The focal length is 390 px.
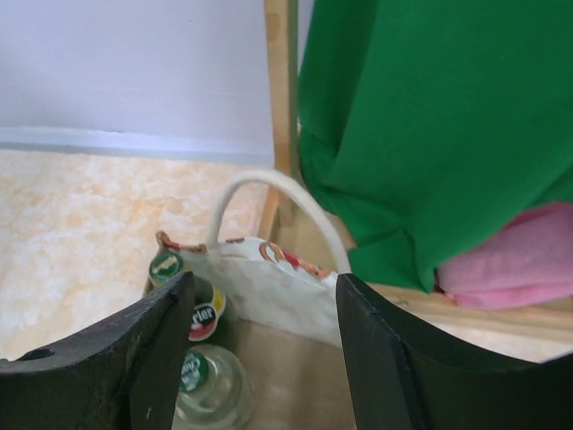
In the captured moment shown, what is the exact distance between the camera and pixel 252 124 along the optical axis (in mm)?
552

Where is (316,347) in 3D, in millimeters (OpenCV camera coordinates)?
(33, 144, 417)

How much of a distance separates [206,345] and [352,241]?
0.24m

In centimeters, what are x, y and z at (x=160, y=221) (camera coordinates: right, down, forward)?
(-16.8, 0.9, 51.1)

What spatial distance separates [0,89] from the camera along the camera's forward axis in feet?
1.77

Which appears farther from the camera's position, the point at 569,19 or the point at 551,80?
the point at 551,80

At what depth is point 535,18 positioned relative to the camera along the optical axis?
0.19 metres

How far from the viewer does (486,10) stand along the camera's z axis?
0.20m

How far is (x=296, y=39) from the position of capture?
298 mm

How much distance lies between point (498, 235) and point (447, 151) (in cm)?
9.4

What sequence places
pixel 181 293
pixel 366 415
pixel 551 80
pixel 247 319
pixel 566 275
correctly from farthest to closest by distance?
pixel 247 319
pixel 566 275
pixel 551 80
pixel 181 293
pixel 366 415

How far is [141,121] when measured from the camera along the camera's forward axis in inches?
22.34

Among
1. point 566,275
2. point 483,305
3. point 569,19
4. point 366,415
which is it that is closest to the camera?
point 366,415

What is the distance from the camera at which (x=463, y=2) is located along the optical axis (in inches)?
8.37

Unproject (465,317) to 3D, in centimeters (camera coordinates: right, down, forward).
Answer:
(18.6, 10.7, 40.3)

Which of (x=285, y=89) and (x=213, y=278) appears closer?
(x=285, y=89)

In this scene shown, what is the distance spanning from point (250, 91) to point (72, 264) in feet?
1.03

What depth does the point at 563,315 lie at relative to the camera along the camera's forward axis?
383 mm

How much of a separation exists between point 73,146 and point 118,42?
8.06 inches

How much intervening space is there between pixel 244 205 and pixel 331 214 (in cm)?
11.7

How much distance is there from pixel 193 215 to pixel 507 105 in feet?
1.27

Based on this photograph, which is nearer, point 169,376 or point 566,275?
point 169,376

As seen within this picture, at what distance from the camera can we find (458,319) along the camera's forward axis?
16.25 inches
